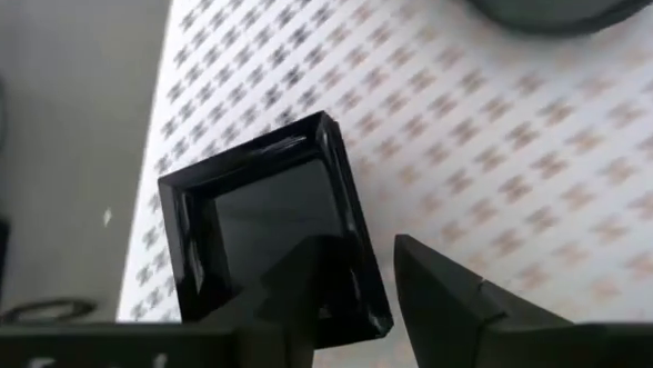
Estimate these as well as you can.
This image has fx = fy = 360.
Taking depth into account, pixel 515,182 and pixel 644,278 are 4 cm apart.
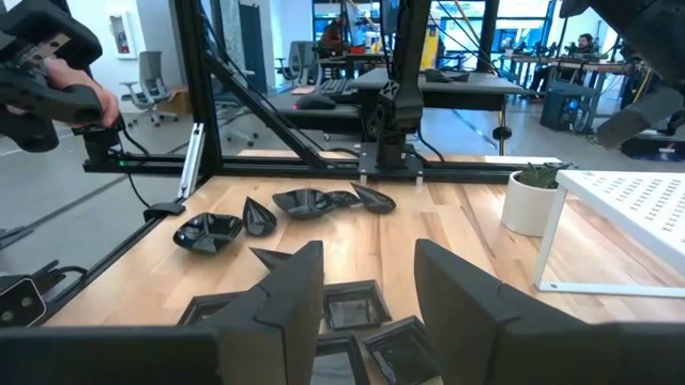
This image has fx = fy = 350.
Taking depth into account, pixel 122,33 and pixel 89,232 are 332 cm apart.
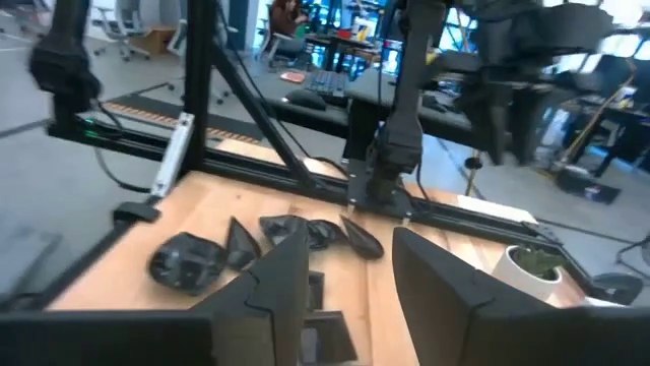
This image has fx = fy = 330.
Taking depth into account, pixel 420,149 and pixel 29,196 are 202 cm apart.
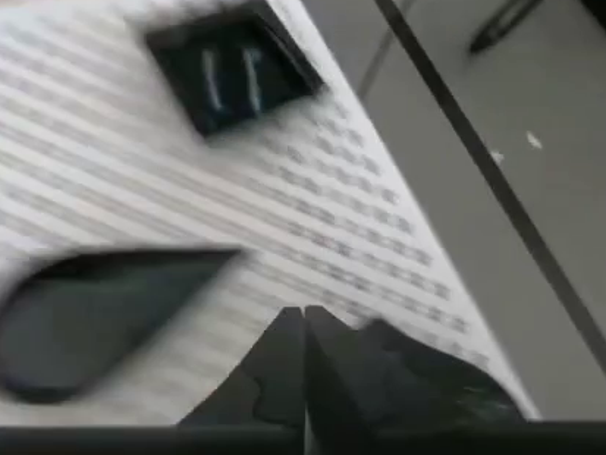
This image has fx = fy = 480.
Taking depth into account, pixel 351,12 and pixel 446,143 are 57 cm apart.
